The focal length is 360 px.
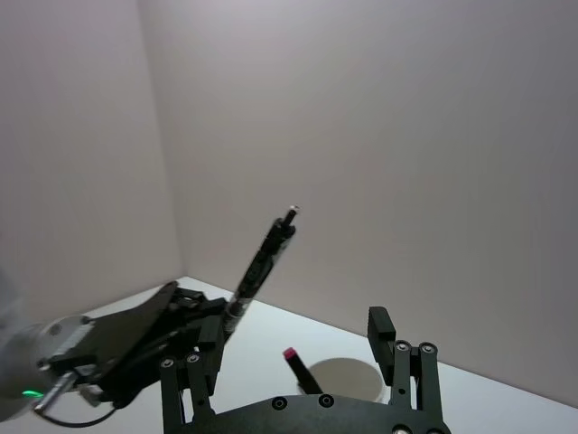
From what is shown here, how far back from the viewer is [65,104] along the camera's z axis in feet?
2.338

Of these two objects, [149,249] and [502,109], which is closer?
[502,109]

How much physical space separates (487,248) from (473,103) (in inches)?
7.16

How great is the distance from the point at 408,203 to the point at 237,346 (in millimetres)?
385

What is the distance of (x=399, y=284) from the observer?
55.6cm

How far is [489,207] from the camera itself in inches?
17.32

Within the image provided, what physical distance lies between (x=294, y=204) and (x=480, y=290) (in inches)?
13.05

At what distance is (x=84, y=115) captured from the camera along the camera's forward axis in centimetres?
74.1

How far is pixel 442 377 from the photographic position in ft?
1.652

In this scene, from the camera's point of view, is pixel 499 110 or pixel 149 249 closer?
pixel 499 110

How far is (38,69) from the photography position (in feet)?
2.197

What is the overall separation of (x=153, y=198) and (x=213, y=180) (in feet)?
0.662

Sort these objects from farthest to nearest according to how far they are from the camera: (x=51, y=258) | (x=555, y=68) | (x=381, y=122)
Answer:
(x=51, y=258)
(x=381, y=122)
(x=555, y=68)

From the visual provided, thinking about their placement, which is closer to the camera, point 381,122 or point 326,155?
point 381,122

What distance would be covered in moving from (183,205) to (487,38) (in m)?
0.717

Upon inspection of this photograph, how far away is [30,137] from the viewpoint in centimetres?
67.8

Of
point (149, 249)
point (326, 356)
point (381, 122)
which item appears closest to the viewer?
point (381, 122)

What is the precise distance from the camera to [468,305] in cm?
48.9

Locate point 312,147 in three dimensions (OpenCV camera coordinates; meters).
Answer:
(0.042, -0.117, 0.601)

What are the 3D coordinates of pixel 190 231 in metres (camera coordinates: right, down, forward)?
(-0.248, 0.037, 0.910)

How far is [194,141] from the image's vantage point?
786 mm

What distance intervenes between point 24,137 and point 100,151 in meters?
0.139

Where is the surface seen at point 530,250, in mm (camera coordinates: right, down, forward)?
(291, 40, 422)
